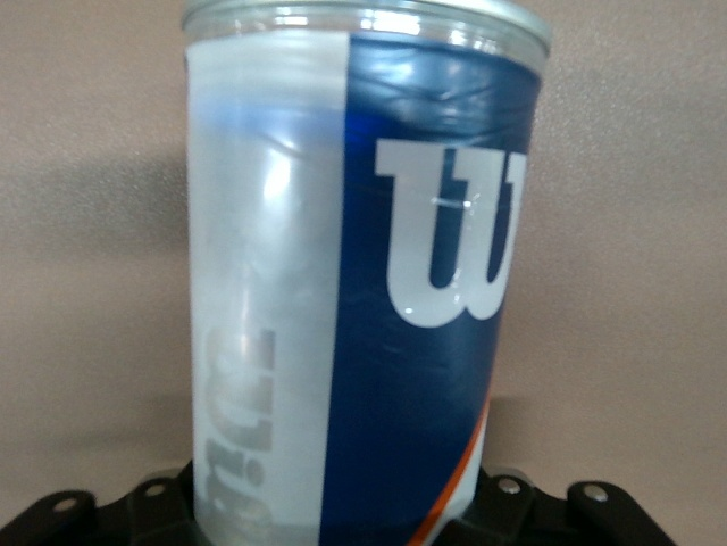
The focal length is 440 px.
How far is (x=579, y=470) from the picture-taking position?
0.159m

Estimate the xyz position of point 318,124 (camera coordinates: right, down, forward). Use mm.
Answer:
(-8, -25, 72)

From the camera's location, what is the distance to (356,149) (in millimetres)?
73

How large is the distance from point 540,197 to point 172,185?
117mm

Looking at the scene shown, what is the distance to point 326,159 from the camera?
7.3cm

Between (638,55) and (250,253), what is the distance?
123 mm

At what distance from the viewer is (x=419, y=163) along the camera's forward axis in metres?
0.075

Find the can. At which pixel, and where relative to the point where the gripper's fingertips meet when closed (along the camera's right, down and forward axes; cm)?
(365, 284), offset (1.1, -5.8, -8.6)

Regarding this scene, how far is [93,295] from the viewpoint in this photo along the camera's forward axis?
0.153m

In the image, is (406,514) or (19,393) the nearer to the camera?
(406,514)

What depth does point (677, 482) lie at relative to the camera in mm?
158

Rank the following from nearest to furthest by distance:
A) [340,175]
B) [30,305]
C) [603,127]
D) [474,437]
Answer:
[340,175] < [474,437] < [603,127] < [30,305]

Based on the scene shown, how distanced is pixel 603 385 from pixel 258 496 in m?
0.121

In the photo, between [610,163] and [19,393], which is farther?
[19,393]

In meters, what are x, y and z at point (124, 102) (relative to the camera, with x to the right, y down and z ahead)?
(-0.076, -0.054, 0.136)

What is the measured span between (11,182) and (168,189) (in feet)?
0.176

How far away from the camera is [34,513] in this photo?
10.0 cm

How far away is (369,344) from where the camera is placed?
0.080 metres
